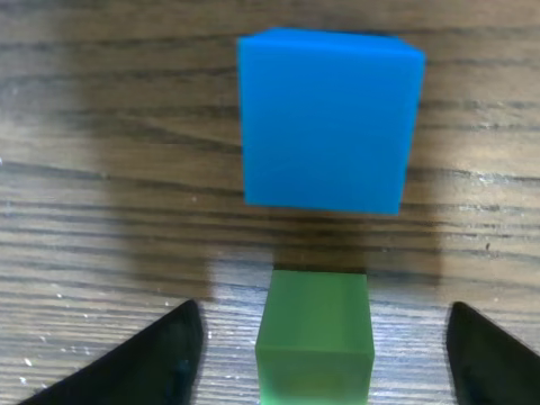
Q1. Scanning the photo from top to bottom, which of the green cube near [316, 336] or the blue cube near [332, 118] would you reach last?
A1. The green cube.

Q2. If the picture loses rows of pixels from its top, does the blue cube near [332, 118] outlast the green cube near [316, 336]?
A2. No.

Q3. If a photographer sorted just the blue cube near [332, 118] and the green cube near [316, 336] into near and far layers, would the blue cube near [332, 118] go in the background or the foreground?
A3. The foreground.

